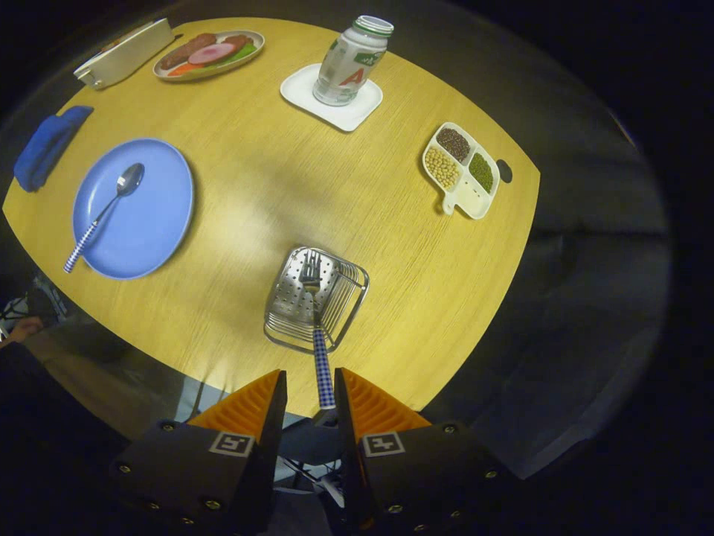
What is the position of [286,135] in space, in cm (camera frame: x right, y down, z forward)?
(-8.5, -20.6, 27.2)

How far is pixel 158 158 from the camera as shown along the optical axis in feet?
0.668

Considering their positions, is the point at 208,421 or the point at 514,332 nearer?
the point at 208,421

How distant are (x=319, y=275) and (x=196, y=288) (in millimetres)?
158

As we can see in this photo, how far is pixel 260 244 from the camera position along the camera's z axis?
0.278 meters

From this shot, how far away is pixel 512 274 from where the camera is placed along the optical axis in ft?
1.468

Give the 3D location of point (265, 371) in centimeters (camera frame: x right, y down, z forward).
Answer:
(-12.4, 16.8, 29.6)

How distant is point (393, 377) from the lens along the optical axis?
37.0 cm

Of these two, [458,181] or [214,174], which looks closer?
[214,174]

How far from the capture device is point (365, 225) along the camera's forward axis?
1.055 feet

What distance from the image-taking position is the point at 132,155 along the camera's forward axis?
18.2 cm

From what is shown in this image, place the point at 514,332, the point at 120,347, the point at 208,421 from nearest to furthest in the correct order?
the point at 208,421 < the point at 120,347 < the point at 514,332

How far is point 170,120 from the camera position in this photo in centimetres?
20.7

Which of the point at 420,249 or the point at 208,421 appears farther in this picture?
the point at 420,249

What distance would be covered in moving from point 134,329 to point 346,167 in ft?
1.298

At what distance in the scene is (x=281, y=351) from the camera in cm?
30.1

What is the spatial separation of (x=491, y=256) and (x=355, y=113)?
14.31 inches

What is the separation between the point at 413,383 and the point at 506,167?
21.05 inches

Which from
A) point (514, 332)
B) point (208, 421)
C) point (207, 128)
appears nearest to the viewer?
point (208, 421)

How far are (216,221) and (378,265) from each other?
0.220 m

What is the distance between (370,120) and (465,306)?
1.248 feet

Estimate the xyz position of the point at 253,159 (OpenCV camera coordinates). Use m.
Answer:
(-0.124, -0.161, 0.262)

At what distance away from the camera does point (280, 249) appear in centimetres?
28.7
